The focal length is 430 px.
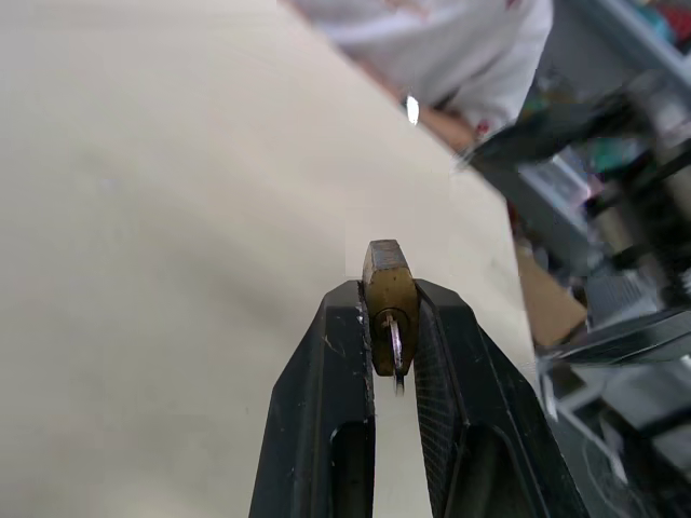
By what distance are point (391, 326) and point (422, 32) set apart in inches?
25.17

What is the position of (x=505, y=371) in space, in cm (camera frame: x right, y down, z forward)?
(2.6, 1.8, 6.8)

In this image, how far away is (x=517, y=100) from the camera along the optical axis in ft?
2.266

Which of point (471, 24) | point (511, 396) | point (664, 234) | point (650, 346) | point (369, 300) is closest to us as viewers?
point (511, 396)

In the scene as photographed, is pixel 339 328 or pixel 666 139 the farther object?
pixel 666 139

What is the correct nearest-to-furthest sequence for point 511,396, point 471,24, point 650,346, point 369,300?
point 511,396, point 369,300, point 650,346, point 471,24

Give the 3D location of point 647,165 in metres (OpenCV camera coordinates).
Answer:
(0.115, -0.037, 0.159)

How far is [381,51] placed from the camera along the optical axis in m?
0.627

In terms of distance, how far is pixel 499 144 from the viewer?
0.154 metres

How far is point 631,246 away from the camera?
0.167m

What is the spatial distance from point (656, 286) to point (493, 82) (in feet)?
1.973

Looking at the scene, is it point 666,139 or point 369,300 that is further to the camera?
point 666,139

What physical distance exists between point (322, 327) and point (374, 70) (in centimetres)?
64.8

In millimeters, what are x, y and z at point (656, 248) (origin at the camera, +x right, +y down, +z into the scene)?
(119, -6, 160)

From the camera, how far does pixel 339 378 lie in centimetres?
6.3

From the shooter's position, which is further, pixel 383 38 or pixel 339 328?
pixel 383 38

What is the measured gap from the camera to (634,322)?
12.9 centimetres

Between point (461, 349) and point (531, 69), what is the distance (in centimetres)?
72.9

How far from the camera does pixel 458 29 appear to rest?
610mm

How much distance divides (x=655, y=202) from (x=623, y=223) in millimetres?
14

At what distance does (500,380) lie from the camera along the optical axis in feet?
0.215

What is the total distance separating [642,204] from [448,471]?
6.02 inches

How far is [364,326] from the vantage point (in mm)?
74
